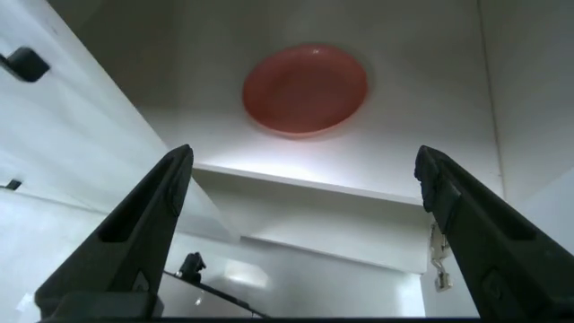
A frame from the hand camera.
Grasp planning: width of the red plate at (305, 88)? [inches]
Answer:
6.2 in
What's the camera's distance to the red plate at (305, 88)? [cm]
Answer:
38.6 cm
